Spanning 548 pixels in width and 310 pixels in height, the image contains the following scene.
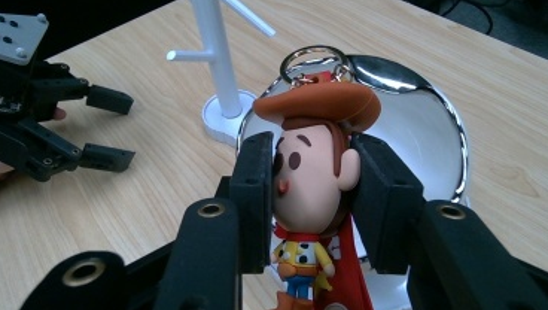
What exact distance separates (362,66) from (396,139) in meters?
0.066

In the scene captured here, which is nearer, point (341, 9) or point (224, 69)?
point (224, 69)

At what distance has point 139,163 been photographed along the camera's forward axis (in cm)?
30.8

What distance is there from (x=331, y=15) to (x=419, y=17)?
112 millimetres

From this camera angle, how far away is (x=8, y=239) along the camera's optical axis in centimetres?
27.2

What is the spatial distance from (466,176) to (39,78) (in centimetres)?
33.8

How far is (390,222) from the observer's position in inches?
2.81

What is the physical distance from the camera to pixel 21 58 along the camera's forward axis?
22.0cm

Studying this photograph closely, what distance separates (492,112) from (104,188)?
36.7cm

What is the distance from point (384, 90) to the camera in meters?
0.170

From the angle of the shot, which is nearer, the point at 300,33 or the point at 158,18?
the point at 300,33

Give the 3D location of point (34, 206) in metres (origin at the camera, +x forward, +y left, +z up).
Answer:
(0.289, 0.209, -0.045)

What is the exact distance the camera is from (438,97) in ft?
0.561

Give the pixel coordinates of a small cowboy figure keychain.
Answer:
(311, 172)

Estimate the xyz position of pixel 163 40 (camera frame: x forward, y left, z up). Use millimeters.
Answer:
(425, 145, 149)

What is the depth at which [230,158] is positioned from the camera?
30.0cm

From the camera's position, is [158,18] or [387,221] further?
[158,18]

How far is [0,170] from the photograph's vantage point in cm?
27.3
